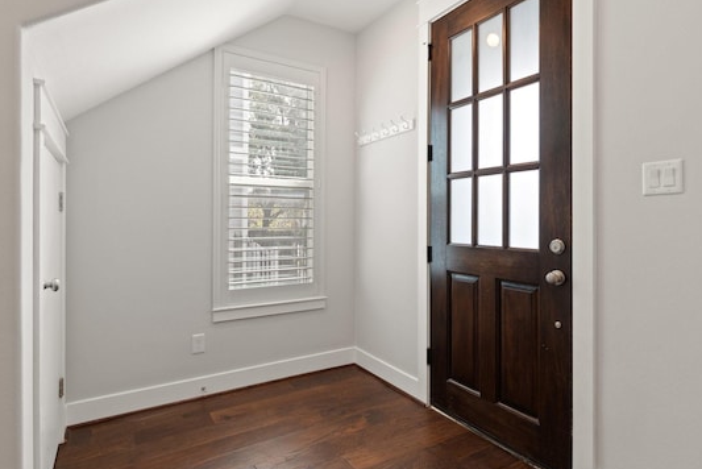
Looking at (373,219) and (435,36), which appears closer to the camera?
(435,36)

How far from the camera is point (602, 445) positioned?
1.62m

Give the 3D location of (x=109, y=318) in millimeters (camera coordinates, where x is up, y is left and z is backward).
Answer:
(-480, 1383, -2339)

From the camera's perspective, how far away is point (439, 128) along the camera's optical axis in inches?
95.6

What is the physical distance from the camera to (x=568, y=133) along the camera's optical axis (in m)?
1.71

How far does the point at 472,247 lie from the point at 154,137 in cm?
197

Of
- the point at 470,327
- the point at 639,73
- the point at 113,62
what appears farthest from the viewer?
the point at 470,327

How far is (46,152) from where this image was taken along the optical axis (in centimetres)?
158

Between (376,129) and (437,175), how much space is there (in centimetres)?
76

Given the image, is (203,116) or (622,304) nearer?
(622,304)

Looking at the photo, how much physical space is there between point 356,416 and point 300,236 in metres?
1.29

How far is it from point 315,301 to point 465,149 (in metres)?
1.54

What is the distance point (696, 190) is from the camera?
1.36 metres

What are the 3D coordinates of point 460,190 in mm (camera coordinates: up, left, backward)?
(252, -625, -2322)

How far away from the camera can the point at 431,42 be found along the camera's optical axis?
97.5 inches

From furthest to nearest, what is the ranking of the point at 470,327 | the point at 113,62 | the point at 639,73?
the point at 470,327 > the point at 113,62 > the point at 639,73

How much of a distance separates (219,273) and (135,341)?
2.03 feet

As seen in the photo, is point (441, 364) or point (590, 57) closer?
point (590, 57)

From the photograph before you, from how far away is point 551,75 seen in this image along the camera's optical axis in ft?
5.83

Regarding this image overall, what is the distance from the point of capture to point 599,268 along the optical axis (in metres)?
1.62

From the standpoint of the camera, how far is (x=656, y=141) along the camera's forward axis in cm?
145

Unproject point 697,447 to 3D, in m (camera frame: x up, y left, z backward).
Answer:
(-0.71, -1.16, -1.37)

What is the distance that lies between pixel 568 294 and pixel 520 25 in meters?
1.27
